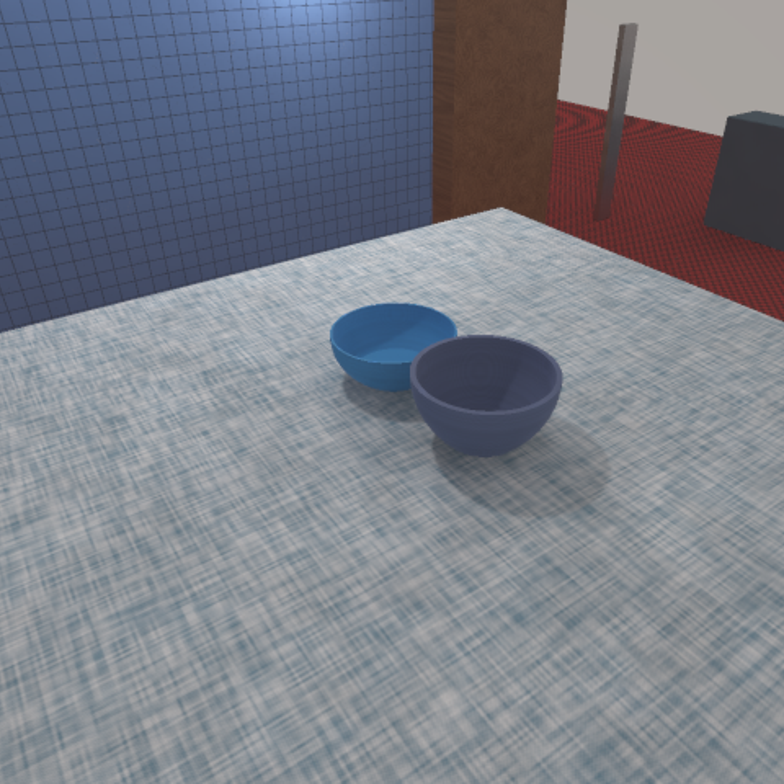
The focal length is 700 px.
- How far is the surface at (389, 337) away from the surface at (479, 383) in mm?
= 128
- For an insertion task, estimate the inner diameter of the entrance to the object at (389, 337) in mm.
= 113
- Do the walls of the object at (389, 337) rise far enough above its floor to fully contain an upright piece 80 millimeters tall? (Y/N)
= N.
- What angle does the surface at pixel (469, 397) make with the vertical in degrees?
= 38
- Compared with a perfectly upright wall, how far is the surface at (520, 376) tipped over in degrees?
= 22
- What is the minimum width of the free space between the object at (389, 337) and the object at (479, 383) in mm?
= 6
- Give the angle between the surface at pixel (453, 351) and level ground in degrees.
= 83
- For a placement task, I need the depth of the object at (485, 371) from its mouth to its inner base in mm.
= 57
